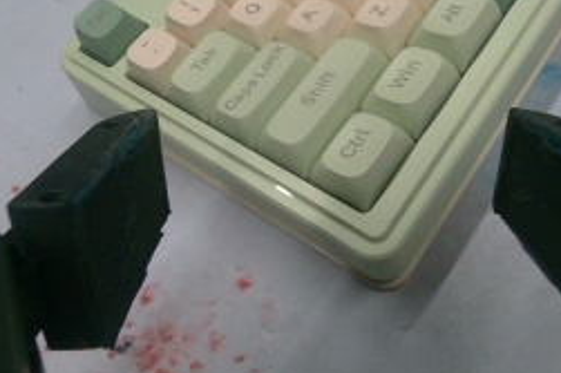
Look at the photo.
How wide does the Ctrl key measure?
(A) 17 mm (B) 34 mm
A
